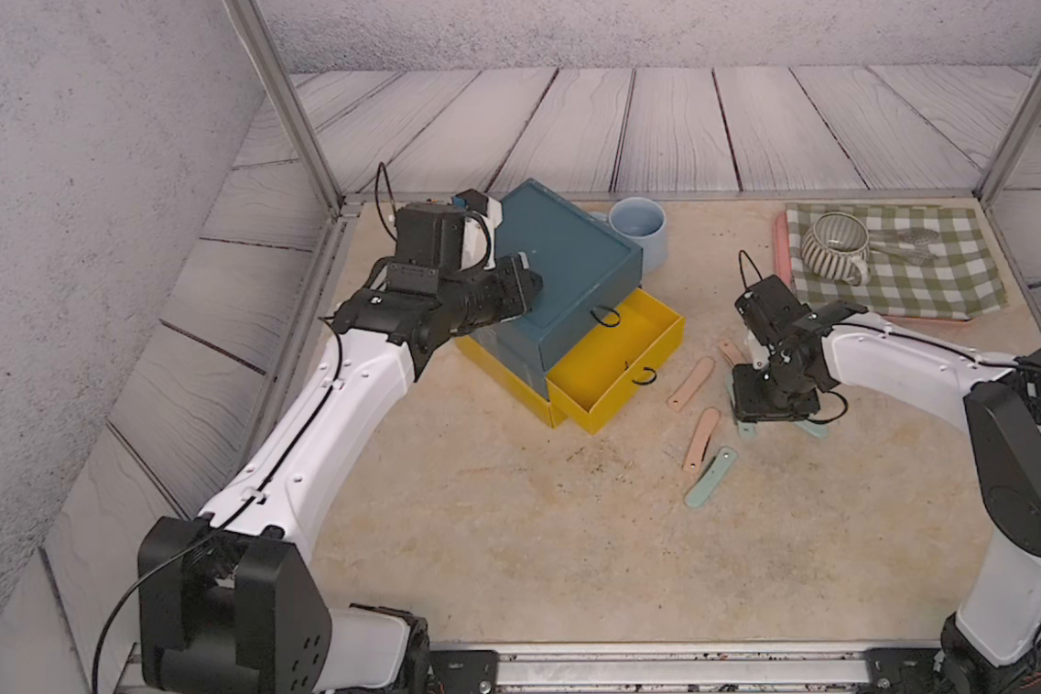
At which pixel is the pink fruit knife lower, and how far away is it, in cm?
(706, 426), 94.1 cm
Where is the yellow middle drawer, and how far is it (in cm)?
(620, 365), 85.0 cm
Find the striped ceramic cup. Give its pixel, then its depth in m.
(836, 244), 1.142 m
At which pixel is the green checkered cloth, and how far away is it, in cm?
(927, 259), 111.2 cm
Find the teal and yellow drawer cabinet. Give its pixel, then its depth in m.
(592, 333), 0.874 m
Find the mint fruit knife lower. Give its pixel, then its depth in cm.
(728, 457), 91.5 cm
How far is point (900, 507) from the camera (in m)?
0.879
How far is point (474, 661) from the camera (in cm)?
75.7
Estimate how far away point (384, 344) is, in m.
0.551
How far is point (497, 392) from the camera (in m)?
0.984
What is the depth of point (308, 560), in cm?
44.0
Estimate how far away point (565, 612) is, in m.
0.802
